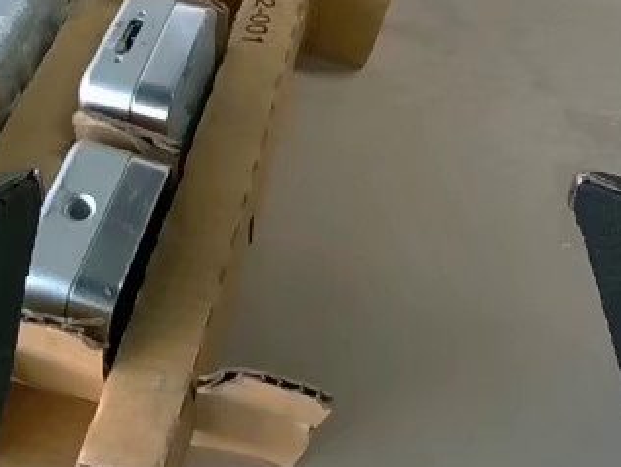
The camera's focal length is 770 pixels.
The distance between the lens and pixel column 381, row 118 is 0.239m.
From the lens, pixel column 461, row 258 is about 0.215m away.
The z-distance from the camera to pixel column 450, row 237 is 0.218m.
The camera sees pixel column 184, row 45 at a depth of 0.183m.
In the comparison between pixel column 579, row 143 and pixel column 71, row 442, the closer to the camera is pixel column 71, row 442.
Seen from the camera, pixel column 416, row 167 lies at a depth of 0.230m.
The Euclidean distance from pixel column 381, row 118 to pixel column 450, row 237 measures 0.045m.
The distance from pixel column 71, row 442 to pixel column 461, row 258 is 0.111m.
